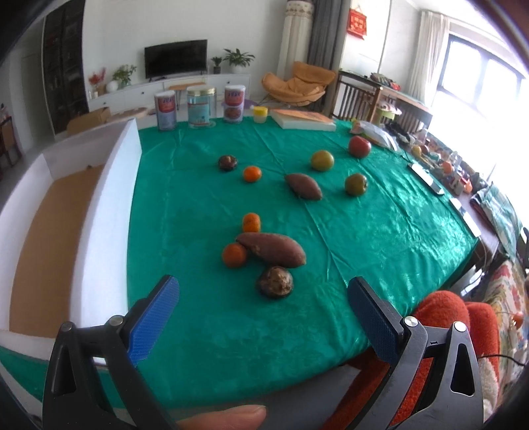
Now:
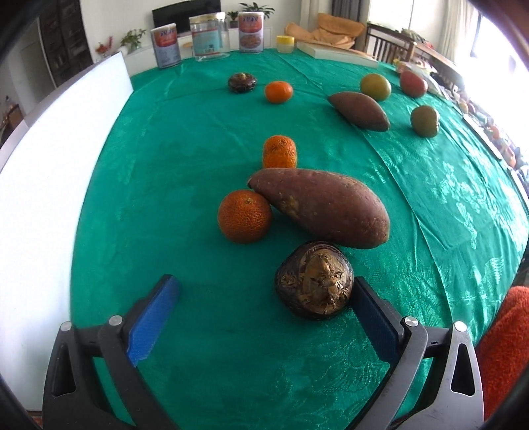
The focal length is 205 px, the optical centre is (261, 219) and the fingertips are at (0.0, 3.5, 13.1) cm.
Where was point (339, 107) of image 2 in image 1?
[291, 184]
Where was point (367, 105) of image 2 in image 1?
[308, 184]
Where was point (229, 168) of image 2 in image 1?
[224, 229]
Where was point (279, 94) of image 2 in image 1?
[252, 176]
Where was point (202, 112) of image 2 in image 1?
[203, 187]
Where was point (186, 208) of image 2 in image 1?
[202, 250]
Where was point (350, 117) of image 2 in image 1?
[297, 191]
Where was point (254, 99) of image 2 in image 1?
[236, 177]
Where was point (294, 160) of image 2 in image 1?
[259, 227]
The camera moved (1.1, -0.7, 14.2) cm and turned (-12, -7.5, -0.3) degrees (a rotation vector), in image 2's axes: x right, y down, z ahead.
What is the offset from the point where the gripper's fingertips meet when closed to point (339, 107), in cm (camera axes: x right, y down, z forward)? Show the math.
Same point in image 1: (291, 184)
Lens distortion: too large to triangulate
Depth by eye ≈ 20.5 cm
Right of the camera ≈ 9.2 cm
Down from the camera ≈ -13.3 cm
Offset = (right, down, depth) − fingertips = (9.2, -13.3, 20.5) − (0.0, 3.5, 13.1) = (9.2, -16.8, 7.4) cm
Between the fingers? no
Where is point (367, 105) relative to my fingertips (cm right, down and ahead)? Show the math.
Same point in image 1: (308, 184)
Lens distortion: too large to triangulate
Depth by eye ≈ 17.6 cm
Right of the camera ≈ 11.5 cm
Down from the camera ≈ -12.3 cm
Offset = (right, down, depth) − fingertips = (11.5, -12.3, 17.6) − (0.0, 3.5, 13.1) = (11.5, -15.8, 4.5) cm
Between the fingers? no
